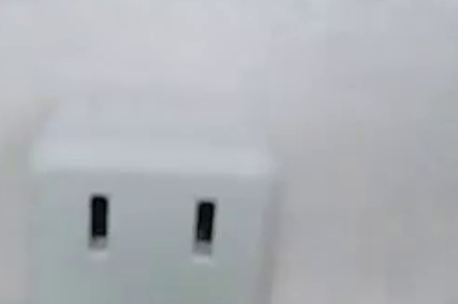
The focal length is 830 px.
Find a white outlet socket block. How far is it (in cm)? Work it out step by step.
Pixel: (154, 192)
Edge pixels: (32, 299), (267, 301)
Span in the image = √((267 - 32)² + (301 - 299)²) = 235 px
Actual span ≈ 2.9 cm
Depth = focal length × actual span / span in the image = 830 × 2.9 / 235 = 10.2 cm
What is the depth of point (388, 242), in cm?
12.1
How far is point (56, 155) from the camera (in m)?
0.10
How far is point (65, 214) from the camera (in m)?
0.10
